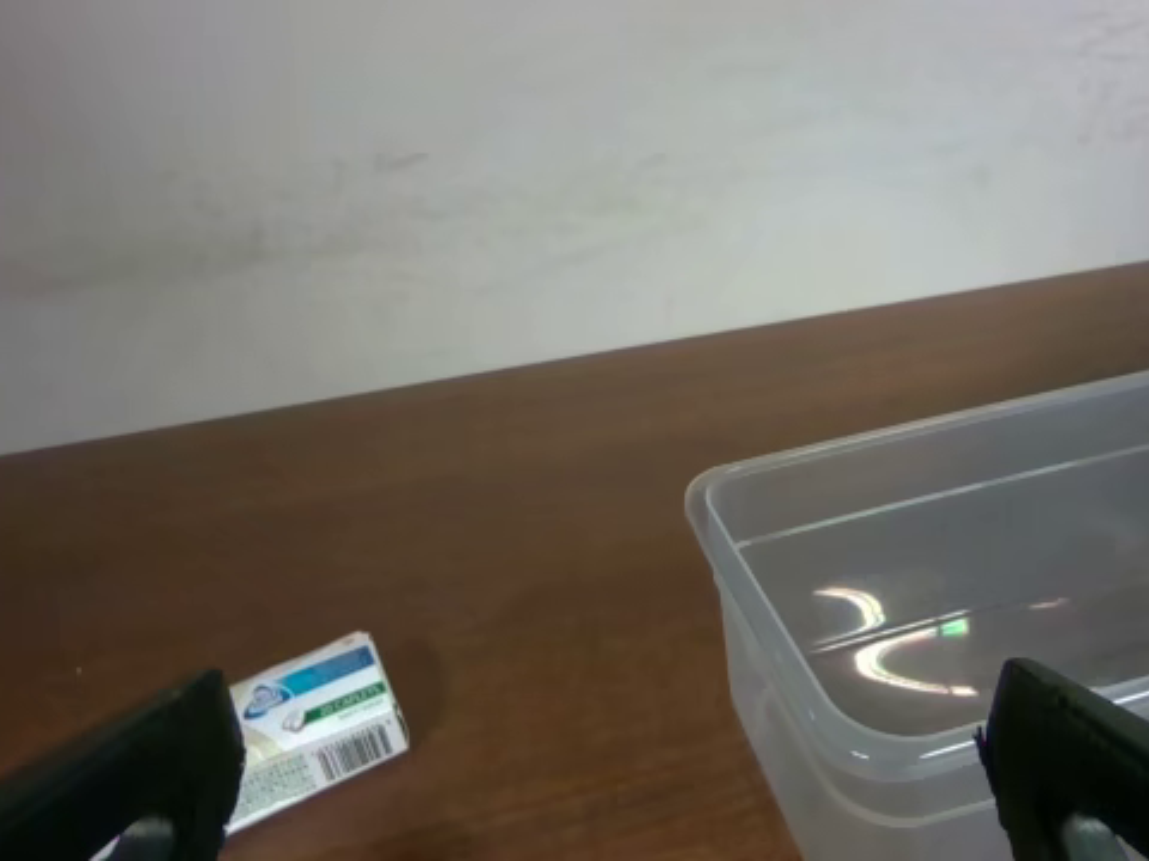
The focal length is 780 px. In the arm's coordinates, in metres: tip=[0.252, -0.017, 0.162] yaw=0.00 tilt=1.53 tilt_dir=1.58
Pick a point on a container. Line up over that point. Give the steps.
Container: at (1109, 527)
Where the gripper would land: below the picture
Gap right in the picture ≈ 0.198 m
Gap up in the picture ≈ 0.207 m
Picture right, in the arm's axes = (cos(yaw), sin(yaw)) = (cos(0.00), sin(0.00)) = (1.000, 0.000)
Picture up, in the arm's axes = (-sin(yaw), cos(yaw)) = (0.000, 1.000)
Move = gap right × picture right + gap up × picture up = 0.198 × (1.000, 0.000) + 0.207 × (0.000, 1.000) = (0.198, 0.207) m
Goal = tip + move = (0.252, -0.017) + (0.198, 0.207) = (0.450, 0.190) m
Distance to move = √(0.198² + 0.207²) = 0.286 m
Lined up already (within 0.02 m)? 0.286 ≥ 0.02, so no
